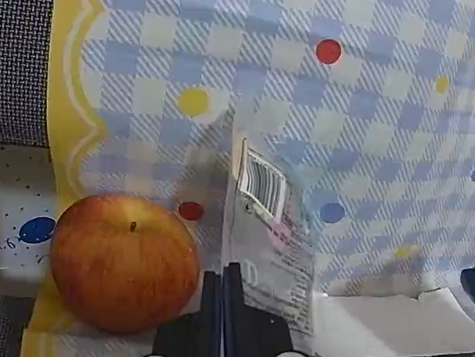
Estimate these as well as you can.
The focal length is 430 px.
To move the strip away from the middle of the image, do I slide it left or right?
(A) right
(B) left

(A)

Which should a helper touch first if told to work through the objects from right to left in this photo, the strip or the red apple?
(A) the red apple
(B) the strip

(B)

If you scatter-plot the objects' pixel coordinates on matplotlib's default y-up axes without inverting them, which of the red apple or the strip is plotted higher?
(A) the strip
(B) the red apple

(A)

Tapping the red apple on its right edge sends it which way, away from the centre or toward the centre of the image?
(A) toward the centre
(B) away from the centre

(B)

